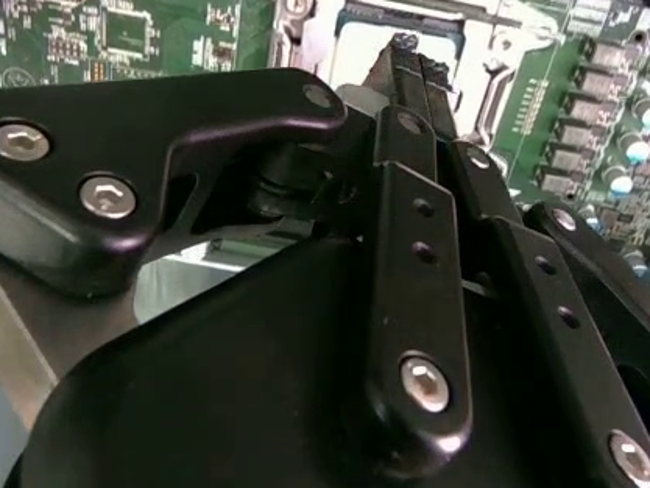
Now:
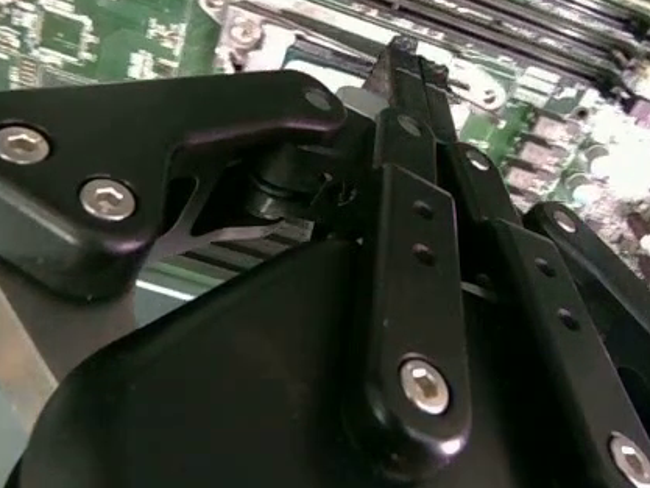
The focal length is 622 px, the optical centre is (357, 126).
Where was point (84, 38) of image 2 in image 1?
[148, 33]
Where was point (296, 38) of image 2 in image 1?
[347, 1]
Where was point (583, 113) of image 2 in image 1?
[640, 36]
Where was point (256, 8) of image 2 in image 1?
out of view
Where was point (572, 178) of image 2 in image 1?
[638, 105]
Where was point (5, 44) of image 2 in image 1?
[75, 50]
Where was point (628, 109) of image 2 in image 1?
out of view
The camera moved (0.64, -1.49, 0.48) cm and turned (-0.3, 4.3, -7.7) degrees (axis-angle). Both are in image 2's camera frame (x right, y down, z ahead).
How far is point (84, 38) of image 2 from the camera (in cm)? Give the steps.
Same point in image 1: (148, 33)
Lens distortion: small
With the camera's turn undone = (148, 33) rotated by (0.3, -4.3, 7.7) degrees = (110, -4)
Shift in y = -4 − 38 = -42 px
Pixels from centre = -4 − 126 = -130 px
Depth = (focal length × move down − pixels from centre × move ahead) ÷ shift = (622 × (-1.49) − (-130) × 0.48) ÷ (-42) = (-926.78 − (-62.4)) ÷ (-42) = -864.38 ÷ (-42) = 20.6 cm
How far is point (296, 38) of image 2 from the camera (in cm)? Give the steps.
Same point in image 1: (347, 1)
Lens distortion: small
With the camera's turn undone = (347, 1) rotated by (0.3, -4.3, 7.7) degrees = (317, -6)
Shift in y = -6 − 38 = -44 px
Pixels from centre = -6 − 126 = -132 px
Depth = (focal length × move down − pixels from centre × move ahead) ÷ shift = (622 × (-1.49) − (-132) × 0.48) ÷ (-44) = (-926.78 − (-63.36)) ÷ (-44) = -863.42 ÷ (-44) = 19.6 cm
